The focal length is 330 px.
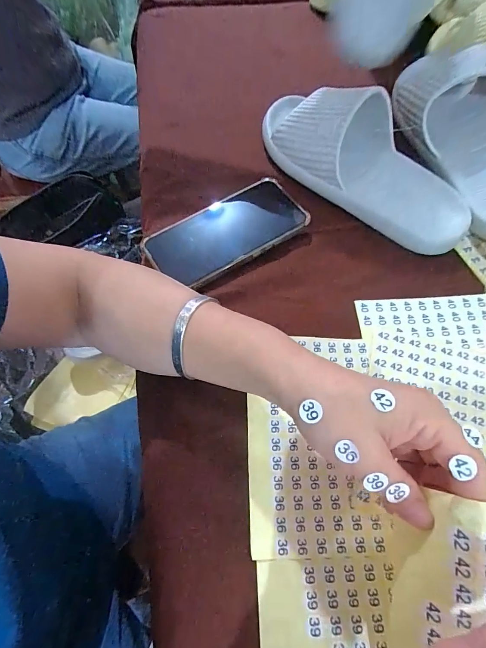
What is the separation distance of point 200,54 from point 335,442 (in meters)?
0.715

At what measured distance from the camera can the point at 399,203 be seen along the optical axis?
14.34 inches

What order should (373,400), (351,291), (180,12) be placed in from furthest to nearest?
(180,12) → (351,291) → (373,400)

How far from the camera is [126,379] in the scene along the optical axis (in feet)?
2.167

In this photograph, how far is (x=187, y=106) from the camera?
0.769 m

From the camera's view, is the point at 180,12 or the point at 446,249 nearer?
the point at 446,249

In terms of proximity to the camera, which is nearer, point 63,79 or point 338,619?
point 338,619

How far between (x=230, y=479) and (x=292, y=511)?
0.051m

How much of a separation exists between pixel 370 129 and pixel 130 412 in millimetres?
460

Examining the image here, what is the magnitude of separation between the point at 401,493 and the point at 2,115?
956 millimetres

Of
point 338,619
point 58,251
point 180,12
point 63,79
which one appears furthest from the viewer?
point 63,79

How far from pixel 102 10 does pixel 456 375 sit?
1.437 metres

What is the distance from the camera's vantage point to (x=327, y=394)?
181mm

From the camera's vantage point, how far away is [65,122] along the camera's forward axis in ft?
2.499

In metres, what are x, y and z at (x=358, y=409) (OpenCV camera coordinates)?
(0.061, 0.047, 0.174)

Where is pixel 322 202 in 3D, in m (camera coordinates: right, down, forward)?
(0.085, -0.127, 0.370)

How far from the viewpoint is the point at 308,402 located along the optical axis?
0.592 ft

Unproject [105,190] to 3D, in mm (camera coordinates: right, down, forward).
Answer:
(-307, -292, 762)

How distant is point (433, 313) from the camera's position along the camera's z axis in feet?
1.055

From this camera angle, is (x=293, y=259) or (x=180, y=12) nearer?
(x=293, y=259)

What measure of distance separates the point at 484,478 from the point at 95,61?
1.122 meters

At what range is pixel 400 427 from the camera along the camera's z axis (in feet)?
0.576

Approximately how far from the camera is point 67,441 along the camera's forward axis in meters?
0.453
